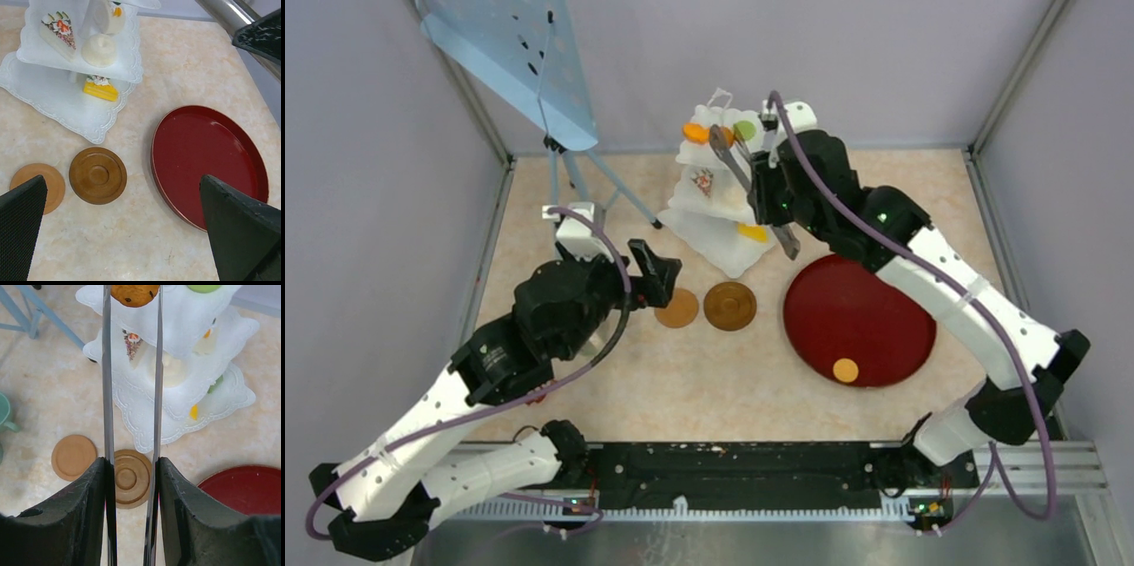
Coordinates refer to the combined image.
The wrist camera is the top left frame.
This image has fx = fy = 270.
Along the tool's pointing axis, how far past the tip is the yellow wedge at pixel column 101, row 89?
36.5 cm
State whether the yellow wedge at pixel column 101, row 89 appears left or right of the gripper.
Left
